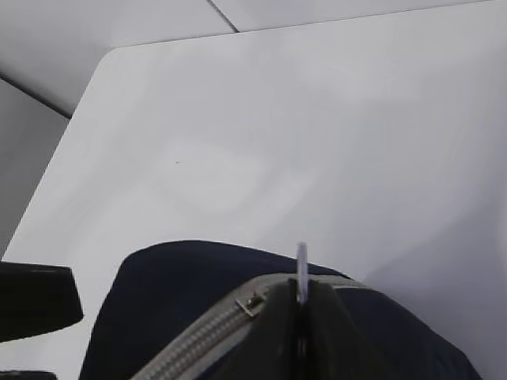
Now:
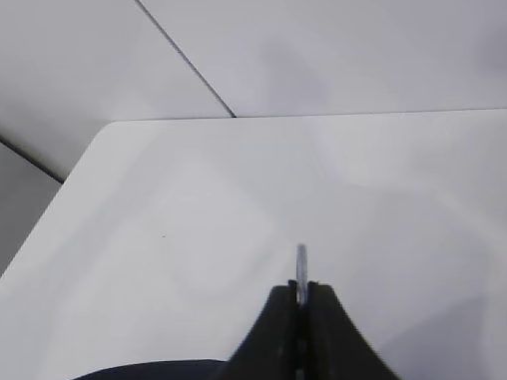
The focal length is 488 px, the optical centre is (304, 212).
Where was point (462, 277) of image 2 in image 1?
[485, 183]
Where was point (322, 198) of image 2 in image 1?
[336, 113]
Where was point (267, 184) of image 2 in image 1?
[278, 101]
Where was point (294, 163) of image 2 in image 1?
[305, 77]
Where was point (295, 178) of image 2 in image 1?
[307, 93]
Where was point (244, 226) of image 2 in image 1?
[256, 147]
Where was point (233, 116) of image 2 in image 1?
[235, 31]
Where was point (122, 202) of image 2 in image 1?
[131, 131]
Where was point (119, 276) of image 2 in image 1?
[135, 205]
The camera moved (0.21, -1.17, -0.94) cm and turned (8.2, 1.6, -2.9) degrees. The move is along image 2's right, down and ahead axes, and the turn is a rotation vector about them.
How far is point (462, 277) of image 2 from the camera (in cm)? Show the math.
Match in image 1: (485, 183)
Lens distortion: small
Without the rotation = (485, 183) rotated by (-8.2, -1.6, 2.9) degrees = (470, 262)
Disparity in y = 262 - 277 = -15 px
Pixels from centre = 262 - 212 = 50 px
Depth = (focal length · move down - pixels from centre · move ahead) / disparity = (488 · (-1.17) - 50 · (-0.94)) / (-15) = (-570.96 - (-47)) / (-15) = -523.96 / (-15) = 34.9 cm
